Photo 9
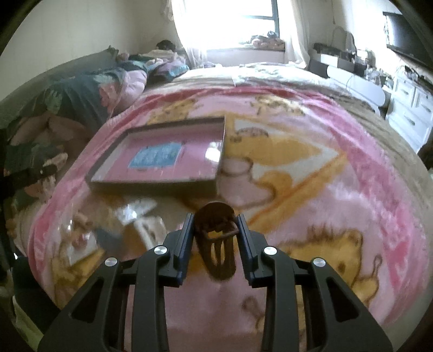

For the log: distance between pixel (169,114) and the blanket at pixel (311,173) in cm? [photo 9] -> Just about 49.4 centimetres.
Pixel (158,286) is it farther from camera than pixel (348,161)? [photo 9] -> No
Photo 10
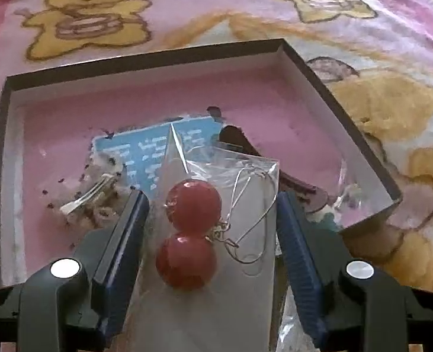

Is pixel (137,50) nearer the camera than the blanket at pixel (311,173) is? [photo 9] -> No
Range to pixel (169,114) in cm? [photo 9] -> I'd estimate 55.4 centimetres.
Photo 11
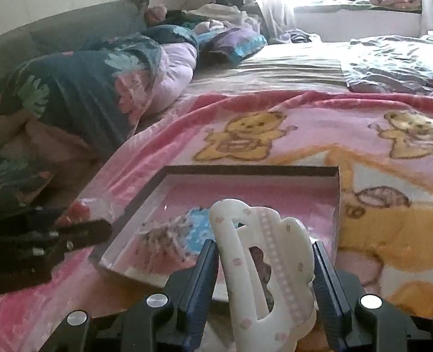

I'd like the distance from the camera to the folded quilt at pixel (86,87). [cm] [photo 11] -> I'd say 55.4 centimetres.
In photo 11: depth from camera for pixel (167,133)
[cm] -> Looks like 68.2 centimetres.
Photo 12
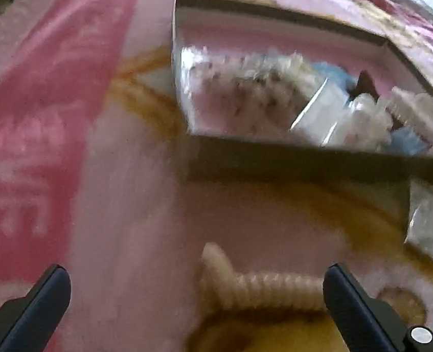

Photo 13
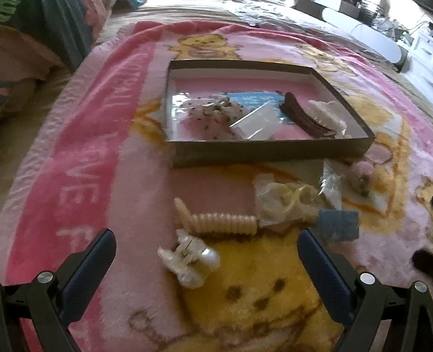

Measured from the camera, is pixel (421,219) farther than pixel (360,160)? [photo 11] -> No
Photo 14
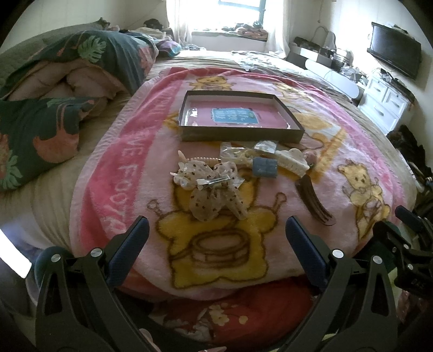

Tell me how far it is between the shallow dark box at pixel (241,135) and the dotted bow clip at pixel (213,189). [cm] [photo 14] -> approx 18.3 centimetres
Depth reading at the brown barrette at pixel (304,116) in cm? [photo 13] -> Estimated at 32.4 centimetres.
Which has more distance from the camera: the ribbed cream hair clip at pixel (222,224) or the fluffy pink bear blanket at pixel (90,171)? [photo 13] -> The fluffy pink bear blanket is the more distant one.
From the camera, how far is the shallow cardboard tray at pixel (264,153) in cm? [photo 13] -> About 25.3 centimetres.
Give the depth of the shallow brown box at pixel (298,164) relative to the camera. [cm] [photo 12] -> It's 19.8 centimetres away.
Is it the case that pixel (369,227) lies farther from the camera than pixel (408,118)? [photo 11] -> No
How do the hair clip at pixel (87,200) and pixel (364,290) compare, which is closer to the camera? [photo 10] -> I'd say pixel (364,290).
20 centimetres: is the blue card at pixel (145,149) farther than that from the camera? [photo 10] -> Yes
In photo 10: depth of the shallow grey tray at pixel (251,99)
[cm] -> Looks like 36.7 centimetres.
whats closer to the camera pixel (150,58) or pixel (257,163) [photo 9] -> Pixel (257,163) is closest.
